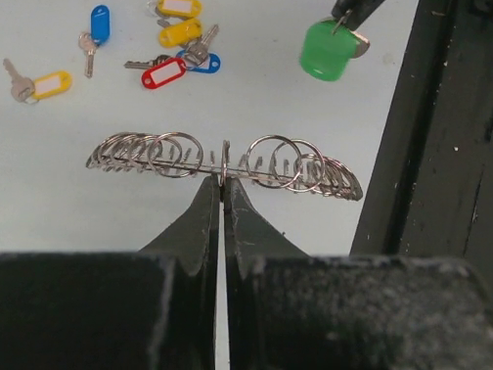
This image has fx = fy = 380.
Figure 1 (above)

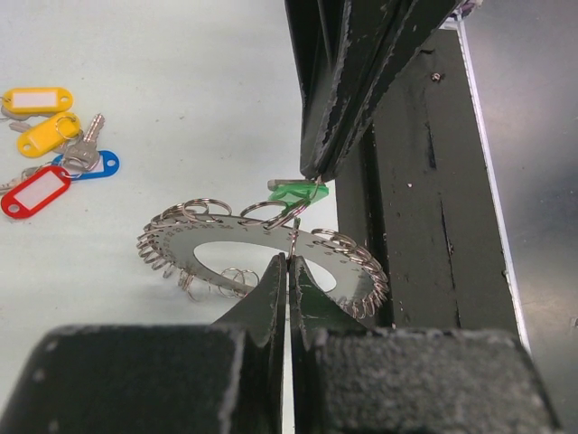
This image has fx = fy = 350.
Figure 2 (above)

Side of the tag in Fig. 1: left.
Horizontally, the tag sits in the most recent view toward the left.
